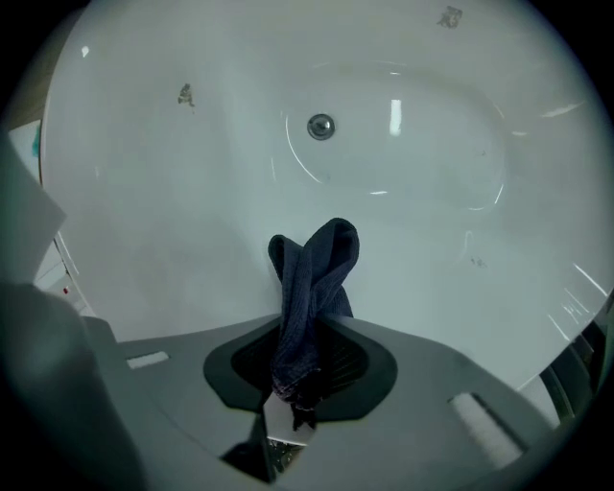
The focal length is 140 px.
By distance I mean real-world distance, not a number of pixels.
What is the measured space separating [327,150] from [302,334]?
36.8 cm

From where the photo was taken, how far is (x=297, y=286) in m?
0.10

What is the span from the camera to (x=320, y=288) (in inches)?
3.93

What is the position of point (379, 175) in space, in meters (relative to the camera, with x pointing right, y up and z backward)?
(0.179, 0.169, -0.312)

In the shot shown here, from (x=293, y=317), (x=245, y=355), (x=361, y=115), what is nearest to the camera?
(x=245, y=355)

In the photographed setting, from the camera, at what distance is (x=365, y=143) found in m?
0.29

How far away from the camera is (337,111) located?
271mm

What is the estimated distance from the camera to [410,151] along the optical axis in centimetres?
28.0

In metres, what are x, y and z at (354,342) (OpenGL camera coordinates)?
(0.025, -0.050, -0.063)

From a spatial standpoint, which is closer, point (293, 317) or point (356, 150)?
point (293, 317)

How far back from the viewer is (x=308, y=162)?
1.035 ft

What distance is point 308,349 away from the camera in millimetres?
82

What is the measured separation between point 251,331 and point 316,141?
15.00 inches

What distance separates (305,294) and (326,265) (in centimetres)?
2.9

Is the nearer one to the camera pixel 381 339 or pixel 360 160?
pixel 381 339

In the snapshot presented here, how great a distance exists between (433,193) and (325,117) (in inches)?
13.11

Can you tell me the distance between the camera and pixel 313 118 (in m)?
0.28
